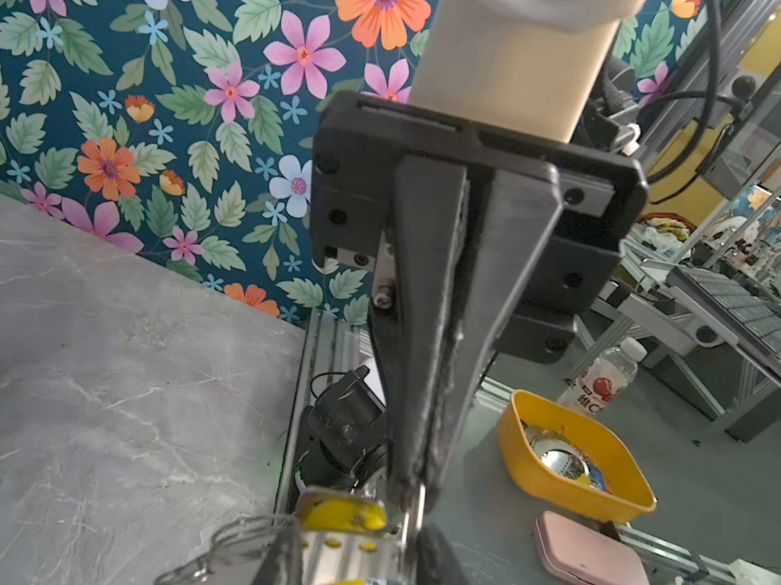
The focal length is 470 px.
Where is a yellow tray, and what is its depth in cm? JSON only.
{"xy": [628, 501], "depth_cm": 73.0}
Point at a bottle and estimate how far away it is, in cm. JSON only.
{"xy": [609, 374], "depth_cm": 83.2}
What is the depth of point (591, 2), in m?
0.09
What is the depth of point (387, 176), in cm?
14.2
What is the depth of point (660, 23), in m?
0.57
